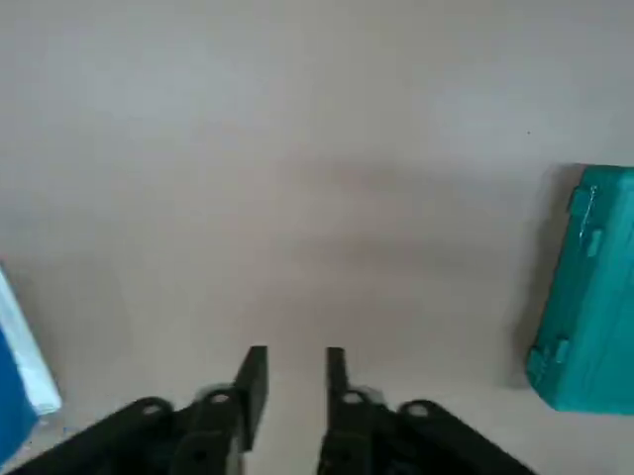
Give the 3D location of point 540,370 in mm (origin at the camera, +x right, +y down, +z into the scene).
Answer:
(325, 187, 559)

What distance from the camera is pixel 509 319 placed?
56.2 cm

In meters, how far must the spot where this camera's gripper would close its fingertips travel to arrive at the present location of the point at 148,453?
0.068

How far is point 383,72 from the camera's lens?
1.507 feet

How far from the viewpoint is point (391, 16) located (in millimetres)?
443

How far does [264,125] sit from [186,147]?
9.8 centimetres

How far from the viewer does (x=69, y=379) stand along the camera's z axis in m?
0.544

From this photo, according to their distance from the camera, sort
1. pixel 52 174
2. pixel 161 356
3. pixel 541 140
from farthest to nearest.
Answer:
pixel 161 356
pixel 541 140
pixel 52 174

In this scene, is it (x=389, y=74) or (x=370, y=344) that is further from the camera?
(x=370, y=344)

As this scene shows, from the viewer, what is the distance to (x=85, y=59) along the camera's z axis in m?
0.432

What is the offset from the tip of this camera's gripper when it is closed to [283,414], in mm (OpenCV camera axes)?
(-45, 212, 431)

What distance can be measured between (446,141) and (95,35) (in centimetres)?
42.8

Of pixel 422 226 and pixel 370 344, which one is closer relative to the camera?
pixel 422 226

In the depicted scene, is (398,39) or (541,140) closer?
(398,39)

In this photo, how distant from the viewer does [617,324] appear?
19.51 inches

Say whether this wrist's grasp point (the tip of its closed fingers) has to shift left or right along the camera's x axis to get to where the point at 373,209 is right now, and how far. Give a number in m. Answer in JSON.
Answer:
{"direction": "right", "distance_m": 0.081}

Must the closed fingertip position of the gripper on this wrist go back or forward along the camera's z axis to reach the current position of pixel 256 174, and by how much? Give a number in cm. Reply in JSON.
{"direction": "forward", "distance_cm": 32.7}

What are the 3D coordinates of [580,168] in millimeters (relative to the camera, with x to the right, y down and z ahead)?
(349, -99, 509)

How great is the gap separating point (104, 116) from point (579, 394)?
71.3 cm

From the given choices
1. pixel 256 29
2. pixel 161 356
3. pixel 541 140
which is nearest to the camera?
pixel 256 29

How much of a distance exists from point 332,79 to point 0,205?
43.5cm

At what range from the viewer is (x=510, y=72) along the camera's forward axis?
0.469 m

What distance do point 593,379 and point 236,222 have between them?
0.526 meters

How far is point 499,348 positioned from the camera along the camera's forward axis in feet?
1.889

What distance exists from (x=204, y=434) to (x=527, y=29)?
0.551 metres

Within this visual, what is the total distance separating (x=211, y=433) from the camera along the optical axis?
0.088 metres

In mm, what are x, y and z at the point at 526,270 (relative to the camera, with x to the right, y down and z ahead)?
(295, 39, 543)
